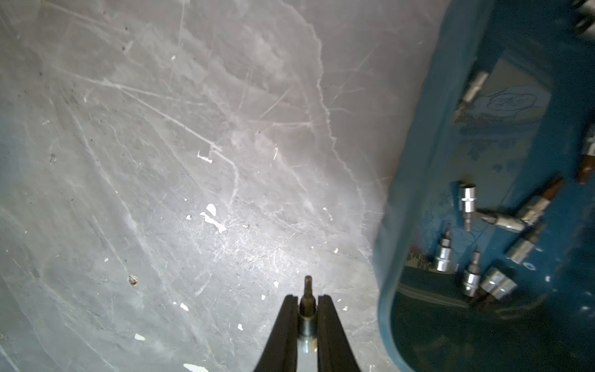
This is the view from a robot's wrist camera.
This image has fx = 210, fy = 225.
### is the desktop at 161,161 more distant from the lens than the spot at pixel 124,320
No

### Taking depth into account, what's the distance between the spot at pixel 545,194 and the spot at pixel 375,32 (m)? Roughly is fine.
They're about 0.16 m apart.

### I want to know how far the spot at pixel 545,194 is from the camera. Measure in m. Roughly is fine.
It's 0.15 m away.

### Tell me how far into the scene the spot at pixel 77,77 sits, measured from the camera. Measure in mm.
About 159 mm.

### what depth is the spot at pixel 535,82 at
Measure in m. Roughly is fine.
Its depth is about 0.14 m.

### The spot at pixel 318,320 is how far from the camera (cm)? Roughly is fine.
Looks like 8 cm.

